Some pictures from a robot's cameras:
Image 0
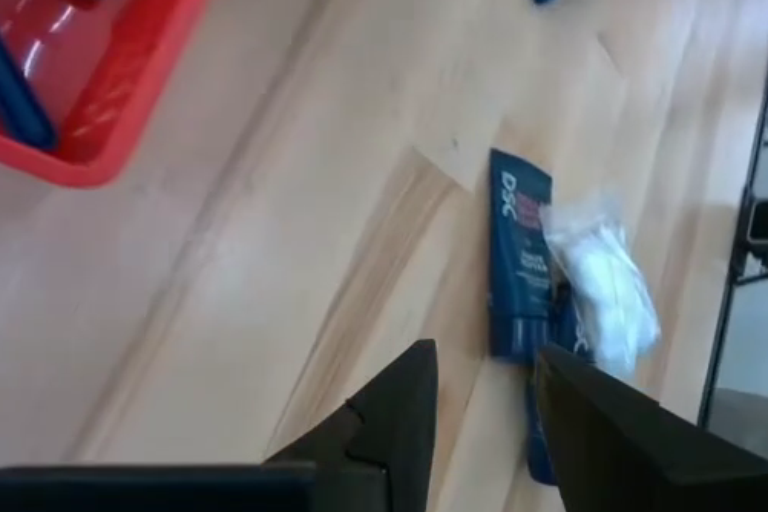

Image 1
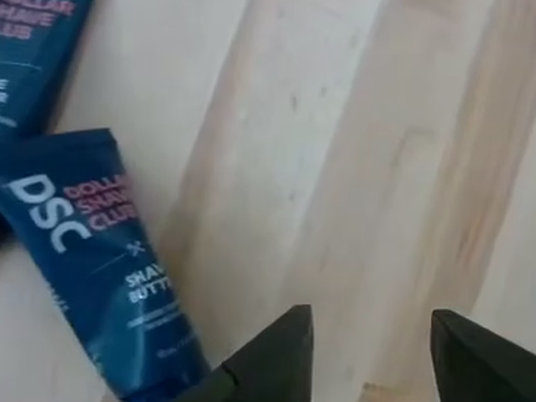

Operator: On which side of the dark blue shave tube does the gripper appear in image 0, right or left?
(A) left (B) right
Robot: (A)
